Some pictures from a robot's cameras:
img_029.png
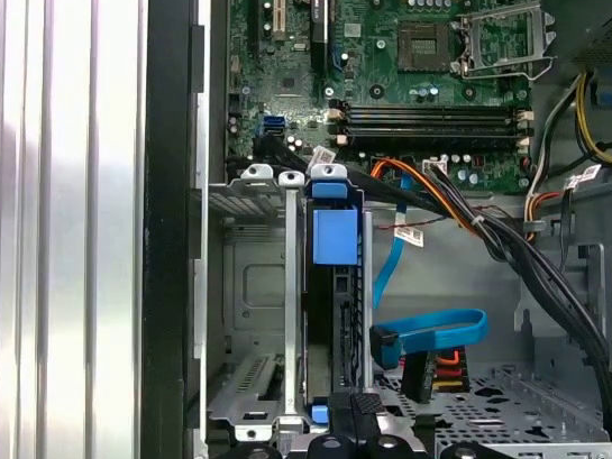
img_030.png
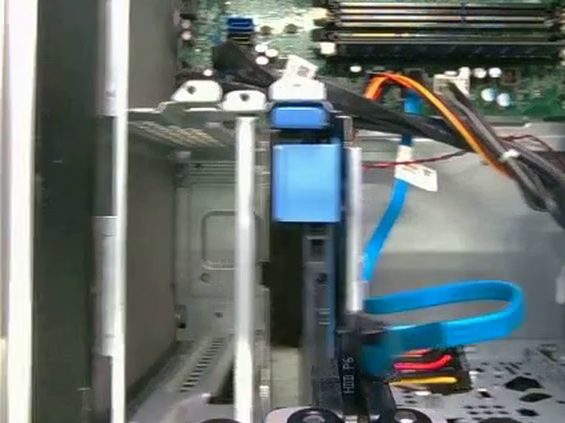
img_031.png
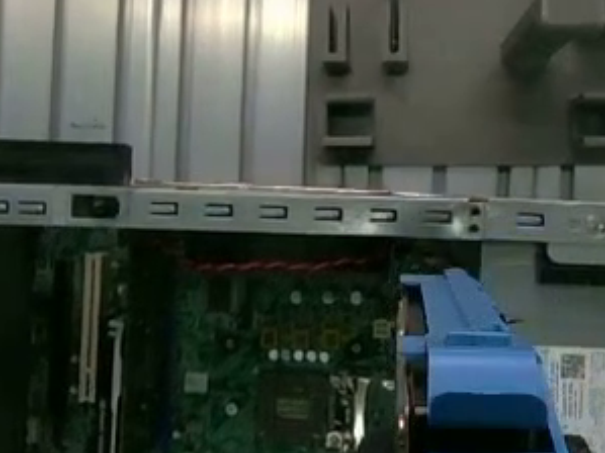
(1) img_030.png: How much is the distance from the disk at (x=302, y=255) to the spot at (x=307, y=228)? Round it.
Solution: The distance is about 0.01 meters.
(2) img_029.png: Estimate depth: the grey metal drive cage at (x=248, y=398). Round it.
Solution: Estimated at 0.24 meters.
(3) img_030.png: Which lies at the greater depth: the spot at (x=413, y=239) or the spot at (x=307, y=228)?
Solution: The spot at (x=413, y=239) is farther.
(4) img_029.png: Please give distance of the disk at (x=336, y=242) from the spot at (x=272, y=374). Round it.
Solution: I get 0.13 meters.
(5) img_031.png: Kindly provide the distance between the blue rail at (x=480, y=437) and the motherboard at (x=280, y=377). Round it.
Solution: ~0.37 meters
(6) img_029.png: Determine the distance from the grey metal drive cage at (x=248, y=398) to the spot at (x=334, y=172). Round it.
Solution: Around 0.13 meters, point to point.
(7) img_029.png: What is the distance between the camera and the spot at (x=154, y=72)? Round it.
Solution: Estimated at 0.20 meters.
